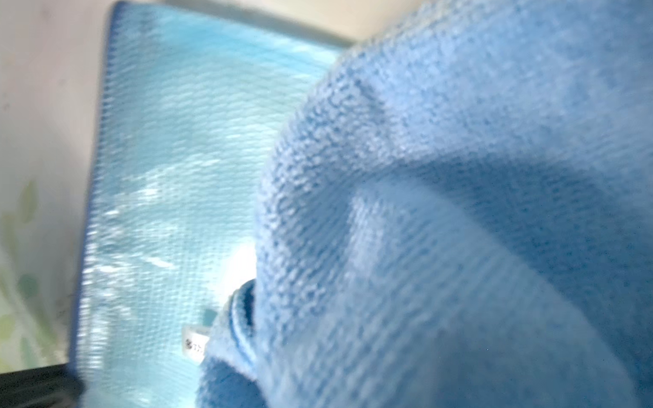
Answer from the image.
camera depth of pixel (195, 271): 5.0 in
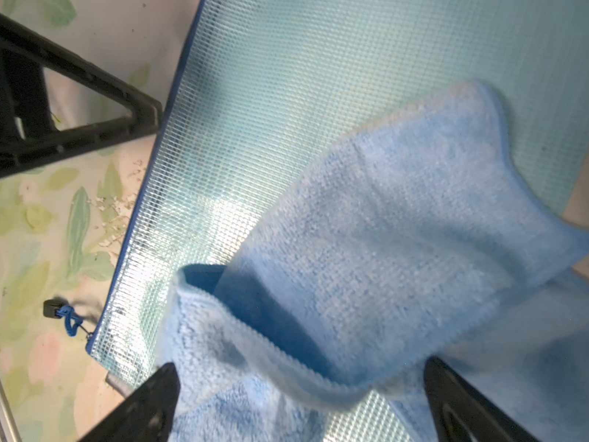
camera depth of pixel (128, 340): 6.9 in
